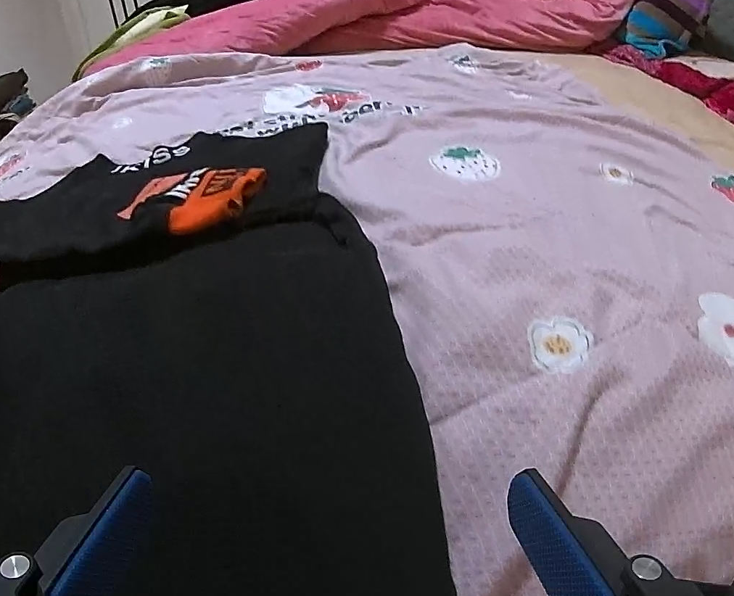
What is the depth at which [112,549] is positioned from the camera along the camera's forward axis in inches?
2.92

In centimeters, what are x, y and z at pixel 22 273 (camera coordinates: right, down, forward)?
(-27.3, -2.9, 27.9)

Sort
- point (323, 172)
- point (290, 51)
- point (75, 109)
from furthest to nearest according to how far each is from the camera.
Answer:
point (290, 51)
point (75, 109)
point (323, 172)

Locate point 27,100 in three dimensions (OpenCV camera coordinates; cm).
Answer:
(-181.3, -117.5, 175.2)

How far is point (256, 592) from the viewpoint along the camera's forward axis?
0.394ft

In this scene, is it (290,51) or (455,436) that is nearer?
(455,436)

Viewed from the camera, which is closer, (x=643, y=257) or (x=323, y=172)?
(x=643, y=257)

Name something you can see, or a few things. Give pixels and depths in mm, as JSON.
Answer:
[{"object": "pink duvet", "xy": [393, 12], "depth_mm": 933}]

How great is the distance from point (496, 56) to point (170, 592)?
84.9cm

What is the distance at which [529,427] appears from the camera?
0.155m

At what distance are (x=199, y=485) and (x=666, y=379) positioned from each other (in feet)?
0.649

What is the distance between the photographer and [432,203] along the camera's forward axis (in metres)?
0.312

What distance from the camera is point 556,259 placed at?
0.756 ft

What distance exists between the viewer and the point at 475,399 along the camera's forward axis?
0.167 metres

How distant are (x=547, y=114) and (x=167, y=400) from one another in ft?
1.506

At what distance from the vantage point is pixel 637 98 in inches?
26.32

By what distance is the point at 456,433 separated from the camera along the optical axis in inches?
6.18

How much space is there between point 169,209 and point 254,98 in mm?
374
